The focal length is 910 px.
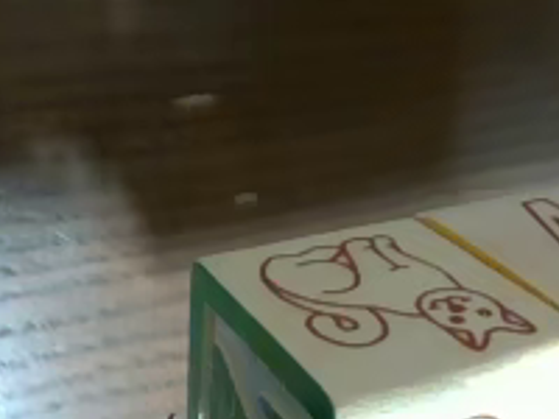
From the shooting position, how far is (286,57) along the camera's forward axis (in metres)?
0.127

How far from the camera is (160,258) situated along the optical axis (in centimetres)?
12.9

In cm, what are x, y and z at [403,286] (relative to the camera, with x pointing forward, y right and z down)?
(10.2, 1.3, 0.8)

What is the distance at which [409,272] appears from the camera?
0.342 ft

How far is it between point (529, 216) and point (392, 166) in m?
0.031

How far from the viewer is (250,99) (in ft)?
0.416

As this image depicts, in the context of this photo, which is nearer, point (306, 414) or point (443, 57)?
point (306, 414)

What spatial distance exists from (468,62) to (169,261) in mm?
57

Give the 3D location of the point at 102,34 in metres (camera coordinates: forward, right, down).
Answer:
(0.112, -0.022, -0.022)

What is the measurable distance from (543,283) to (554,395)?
1.3 centimetres

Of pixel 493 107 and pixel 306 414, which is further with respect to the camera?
pixel 493 107

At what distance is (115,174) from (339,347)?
45 millimetres

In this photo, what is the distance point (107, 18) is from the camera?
11.2cm

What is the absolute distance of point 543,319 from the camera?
0.098 metres

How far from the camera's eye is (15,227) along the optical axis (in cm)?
11.6

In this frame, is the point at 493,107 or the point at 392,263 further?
the point at 493,107

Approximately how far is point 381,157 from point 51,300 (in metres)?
0.055

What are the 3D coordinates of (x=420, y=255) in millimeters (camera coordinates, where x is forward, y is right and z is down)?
(108, 16, 5)

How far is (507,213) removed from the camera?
119 mm

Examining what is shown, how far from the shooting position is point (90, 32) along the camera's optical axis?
11.1 cm
